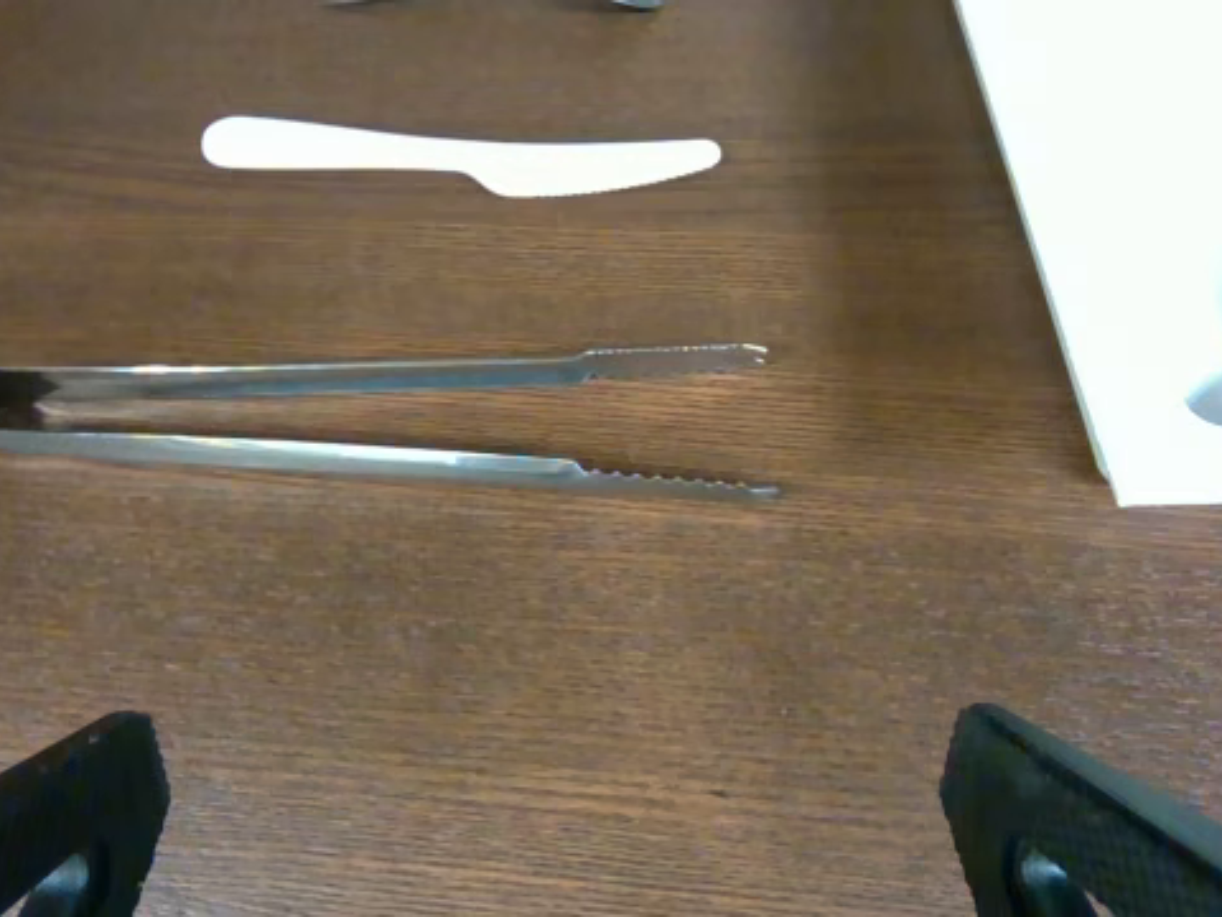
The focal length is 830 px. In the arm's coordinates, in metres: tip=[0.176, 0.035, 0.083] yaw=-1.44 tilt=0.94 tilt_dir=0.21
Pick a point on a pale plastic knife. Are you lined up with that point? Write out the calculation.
Pale plastic knife: at (525, 169)
Going straight down, the gripper lands at: (597, 816)
Gap right in the image ≈ -0.022 m
Gap up in the image ≈ 0.193 m
Image right, in the arm's axes = (cos(yaw), sin(yaw)) = (cos(-1.44), sin(-1.44)) = (0.130, -0.991)
Image up, in the arm's axes = (-sin(yaw), cos(yaw)) = (0.991, 0.130)
Move = gap right * image right + gap up * image up = -0.022 * (0.130, -0.991) + 0.193 * (0.991, 0.130) = (0.188, 0.047) m
New position = tip + move = (0.176, 0.035) + (0.188, 0.047) = (0.364, 0.082) m
Distance to move = sqrt(0.188^2 + 0.047^2) = 0.194 m
Lined up (within 0.02 m)? 0.194 >= 0.02, so no
